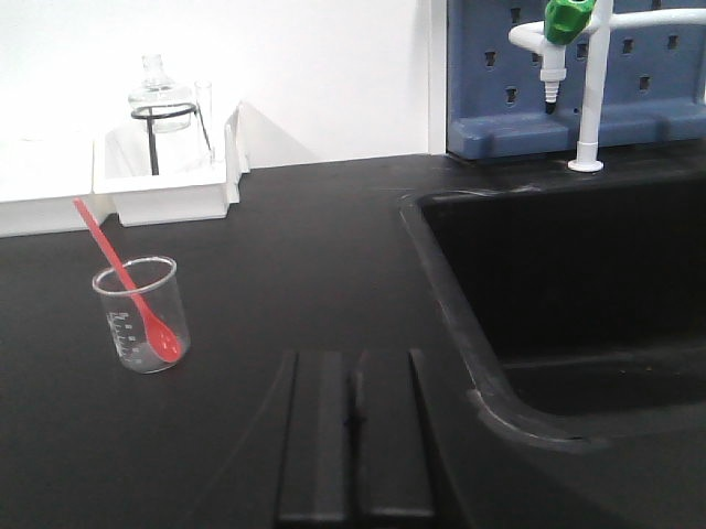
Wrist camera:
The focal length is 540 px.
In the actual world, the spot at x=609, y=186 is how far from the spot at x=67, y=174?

Around 707 millimetres

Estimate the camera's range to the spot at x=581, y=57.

Around 783 millimetres

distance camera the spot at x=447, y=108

Around 849 millimetres

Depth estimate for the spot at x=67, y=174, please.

Around 725 millimetres

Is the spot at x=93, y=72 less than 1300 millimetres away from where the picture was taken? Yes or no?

Yes

